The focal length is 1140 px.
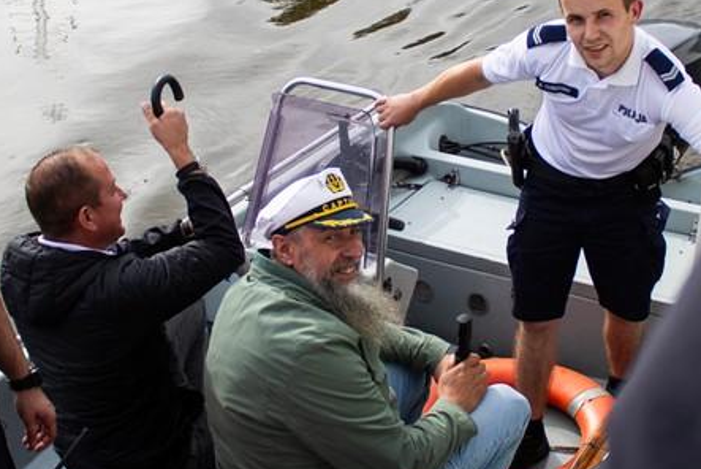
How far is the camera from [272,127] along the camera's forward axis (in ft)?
13.7

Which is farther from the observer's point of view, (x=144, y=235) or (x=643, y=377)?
(x=144, y=235)

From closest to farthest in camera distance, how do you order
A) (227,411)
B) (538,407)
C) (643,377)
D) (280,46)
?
1. (643,377)
2. (227,411)
3. (538,407)
4. (280,46)

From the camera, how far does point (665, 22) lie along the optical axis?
641cm

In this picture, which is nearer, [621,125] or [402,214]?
[621,125]

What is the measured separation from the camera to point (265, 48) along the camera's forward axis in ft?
37.7

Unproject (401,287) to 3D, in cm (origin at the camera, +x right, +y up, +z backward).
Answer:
(19, -20, -422)

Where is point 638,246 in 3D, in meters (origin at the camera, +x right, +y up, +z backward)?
(0.99, -0.04, -3.86)

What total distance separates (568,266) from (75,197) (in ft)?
5.78

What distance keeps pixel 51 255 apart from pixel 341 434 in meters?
0.91

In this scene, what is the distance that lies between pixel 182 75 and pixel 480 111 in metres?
5.91

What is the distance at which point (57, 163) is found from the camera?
9.92ft

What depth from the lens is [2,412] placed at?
373 cm

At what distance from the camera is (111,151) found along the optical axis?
9.65 meters

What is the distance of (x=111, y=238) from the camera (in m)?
3.17

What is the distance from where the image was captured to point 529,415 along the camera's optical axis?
138 inches

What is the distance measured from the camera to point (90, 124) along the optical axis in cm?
1015

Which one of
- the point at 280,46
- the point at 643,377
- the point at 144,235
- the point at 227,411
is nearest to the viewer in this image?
the point at 643,377

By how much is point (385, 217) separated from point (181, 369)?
92cm

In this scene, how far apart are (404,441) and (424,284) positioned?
1.78 m

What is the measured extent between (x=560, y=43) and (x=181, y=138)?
131 centimetres

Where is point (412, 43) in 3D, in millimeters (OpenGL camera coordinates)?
(636, 1958, -11550)
